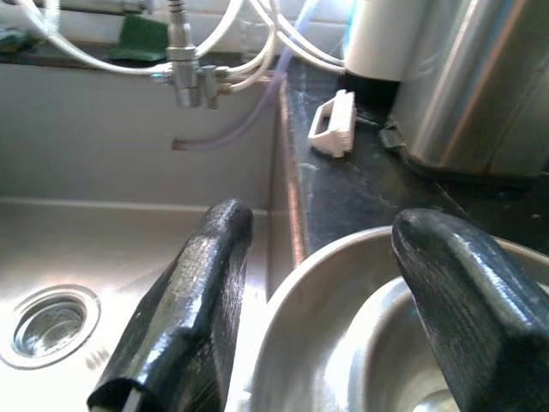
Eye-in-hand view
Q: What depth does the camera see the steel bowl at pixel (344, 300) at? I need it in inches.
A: About 5.9 in from the camera.
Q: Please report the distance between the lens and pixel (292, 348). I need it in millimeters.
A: Pixel (292, 348) sits about 133 mm away.
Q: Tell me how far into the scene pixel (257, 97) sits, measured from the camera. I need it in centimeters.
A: 42.7 cm from the camera.
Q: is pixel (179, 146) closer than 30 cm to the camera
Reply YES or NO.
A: NO.
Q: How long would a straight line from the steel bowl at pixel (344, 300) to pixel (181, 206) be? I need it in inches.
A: Roughly 17.2 in.
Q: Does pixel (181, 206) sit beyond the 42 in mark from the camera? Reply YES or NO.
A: NO.
